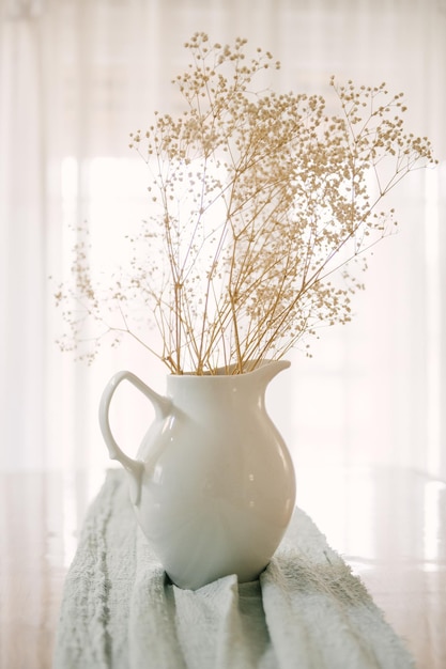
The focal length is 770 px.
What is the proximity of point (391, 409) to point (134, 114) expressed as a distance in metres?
1.64

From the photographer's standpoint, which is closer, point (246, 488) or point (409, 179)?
point (246, 488)

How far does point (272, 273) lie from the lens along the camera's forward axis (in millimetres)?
895

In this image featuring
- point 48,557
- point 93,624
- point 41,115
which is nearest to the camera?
point 93,624

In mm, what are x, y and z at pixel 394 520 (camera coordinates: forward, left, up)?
(1156, -255, -279)

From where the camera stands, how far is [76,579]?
2.81 feet

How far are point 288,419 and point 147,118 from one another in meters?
1.38

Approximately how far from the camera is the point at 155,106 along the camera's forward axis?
317 cm

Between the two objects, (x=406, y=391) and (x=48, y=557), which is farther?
(x=406, y=391)

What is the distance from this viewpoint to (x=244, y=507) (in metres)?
0.82

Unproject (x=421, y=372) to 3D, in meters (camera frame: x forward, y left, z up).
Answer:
(3.32, -0.85, -0.16)

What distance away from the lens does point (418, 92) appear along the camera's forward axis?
10.8 ft

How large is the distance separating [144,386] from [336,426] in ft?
8.30

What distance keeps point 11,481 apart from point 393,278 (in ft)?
7.18

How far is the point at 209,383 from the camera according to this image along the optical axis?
0.85 metres

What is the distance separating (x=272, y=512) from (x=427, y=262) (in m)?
2.66

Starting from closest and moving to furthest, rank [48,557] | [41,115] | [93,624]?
[93,624], [48,557], [41,115]

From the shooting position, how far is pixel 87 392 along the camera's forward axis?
3.15 m

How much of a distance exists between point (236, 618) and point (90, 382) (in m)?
2.50

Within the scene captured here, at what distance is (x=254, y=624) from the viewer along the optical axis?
28.9 inches

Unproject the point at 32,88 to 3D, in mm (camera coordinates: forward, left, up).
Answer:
(3117, 766, 992)

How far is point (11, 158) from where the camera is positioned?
10.3 ft
